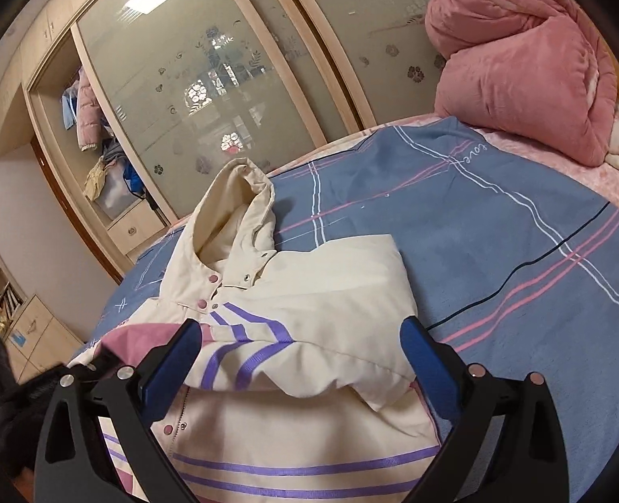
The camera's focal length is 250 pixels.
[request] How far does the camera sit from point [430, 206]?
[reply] 35.4 centimetres
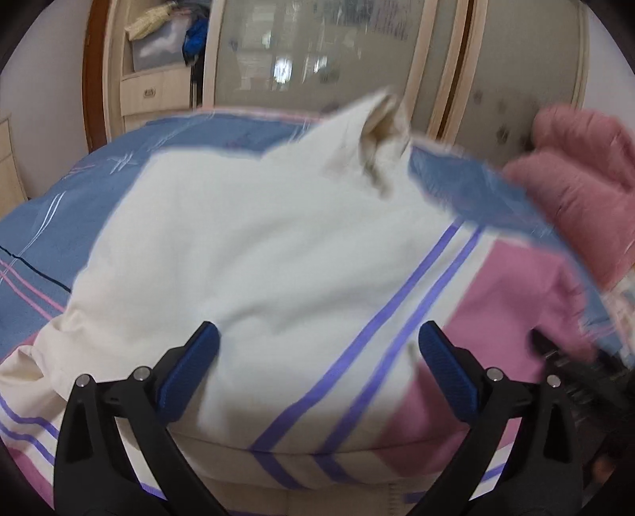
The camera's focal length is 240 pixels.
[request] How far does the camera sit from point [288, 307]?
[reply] 11.6 centimetres
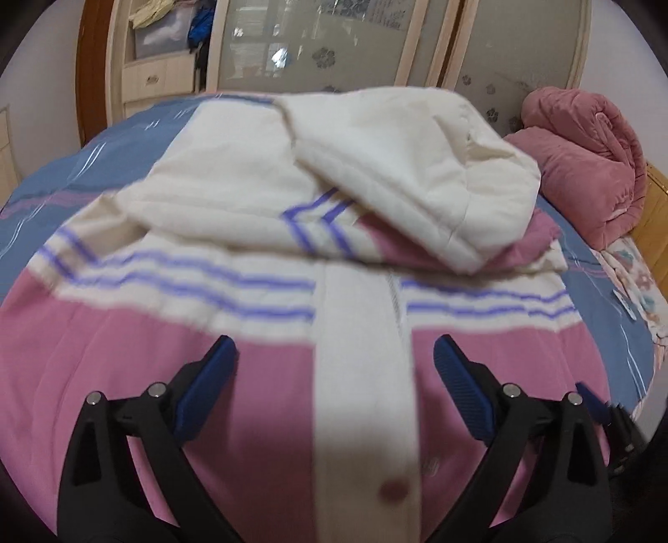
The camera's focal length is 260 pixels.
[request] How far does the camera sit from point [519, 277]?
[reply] 20.9 centimetres
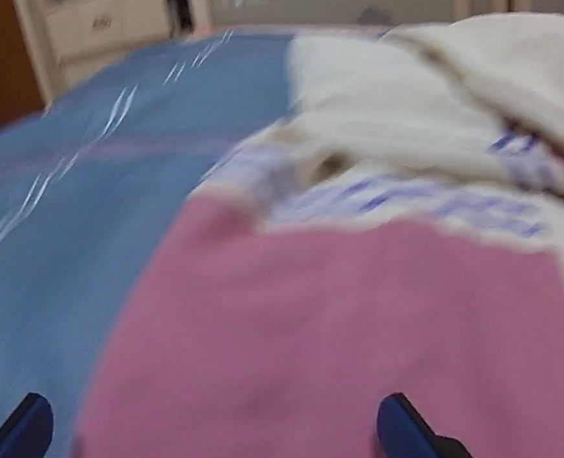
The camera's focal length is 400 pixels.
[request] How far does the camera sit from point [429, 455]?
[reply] 8.0 centimetres
